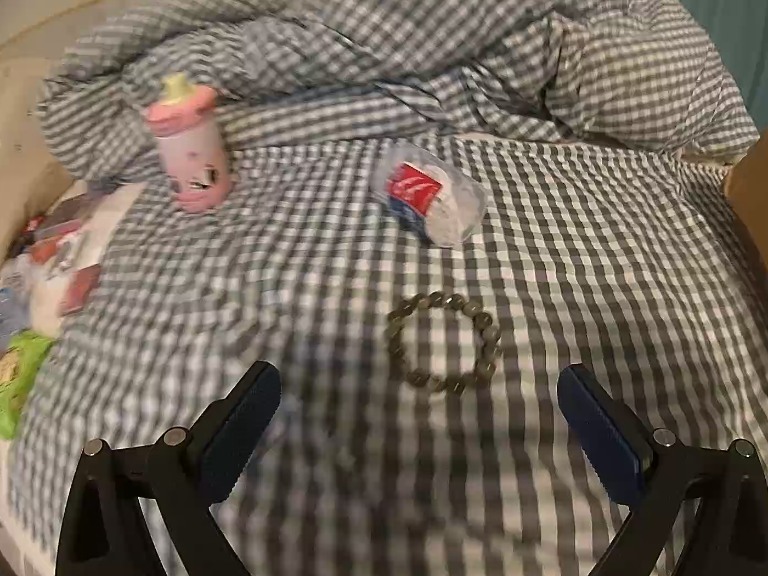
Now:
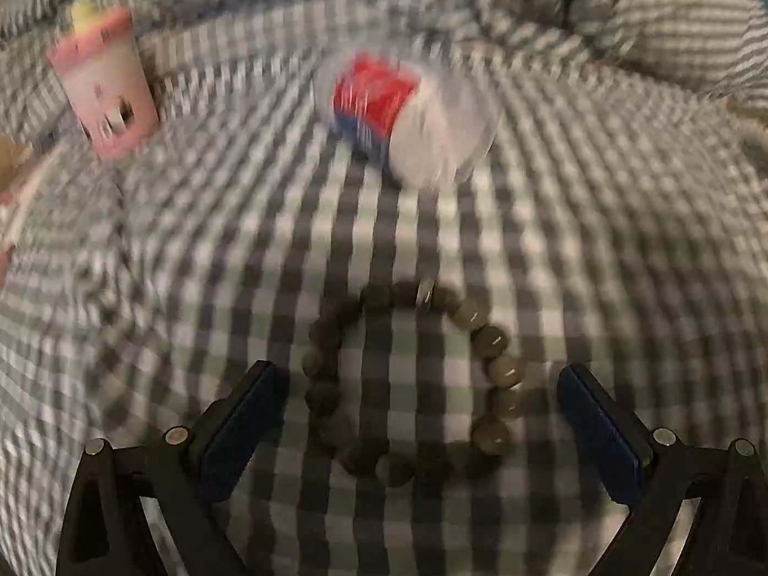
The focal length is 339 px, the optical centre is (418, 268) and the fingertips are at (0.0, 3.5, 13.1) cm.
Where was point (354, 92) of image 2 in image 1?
[402, 188]
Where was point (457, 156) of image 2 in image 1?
[463, 224]
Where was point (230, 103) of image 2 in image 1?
[298, 177]
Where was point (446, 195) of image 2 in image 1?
[457, 249]
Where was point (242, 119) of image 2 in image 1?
[313, 191]
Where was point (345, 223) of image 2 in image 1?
[400, 264]
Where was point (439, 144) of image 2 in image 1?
[452, 219]
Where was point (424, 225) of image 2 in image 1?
[445, 265]
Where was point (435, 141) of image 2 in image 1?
[450, 217]
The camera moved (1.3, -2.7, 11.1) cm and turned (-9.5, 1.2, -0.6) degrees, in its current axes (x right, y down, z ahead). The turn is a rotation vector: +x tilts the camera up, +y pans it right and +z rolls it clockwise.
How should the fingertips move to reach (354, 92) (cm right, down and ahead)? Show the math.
In image 1: (402, 188)
Lens distortion: too large to triangulate
Estimated depth ≈ 13.8 cm
Right of the camera ≈ -3.0 cm
Down from the camera ≈ -8.0 cm
Offset = (right, down, depth) - fingertips = (-3.0, -8.0, 13.8) - (0.0, 3.5, 13.1) = (-3.0, -11.5, 0.7) cm
Between the fingers? no
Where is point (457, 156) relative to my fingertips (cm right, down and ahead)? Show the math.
In image 1: (463, 224)
Lens distortion: too large to triangulate
Estimated depth ≈ 15.6 cm
Right of the camera ≈ 1.9 cm
Down from the camera ≈ -5.4 cm
Offset = (right, down, depth) - fingertips = (1.9, -5.4, 15.6) - (0.0, 3.5, 13.1) = (1.9, -8.9, 2.5) cm
Between the fingers? no
